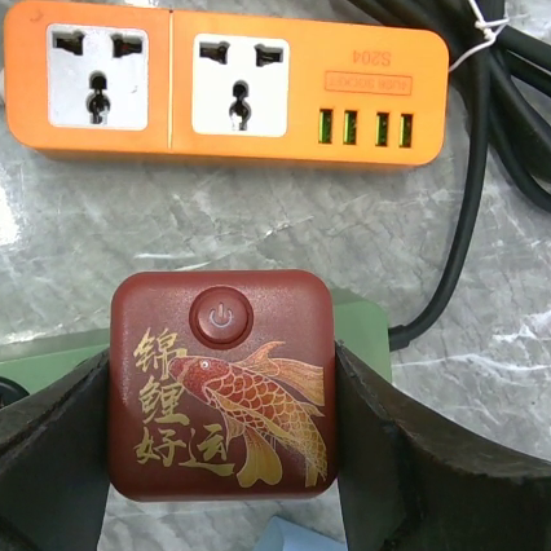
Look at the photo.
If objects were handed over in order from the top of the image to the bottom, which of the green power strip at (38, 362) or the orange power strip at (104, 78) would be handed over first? The orange power strip
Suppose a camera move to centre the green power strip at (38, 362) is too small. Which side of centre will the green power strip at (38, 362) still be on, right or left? Left
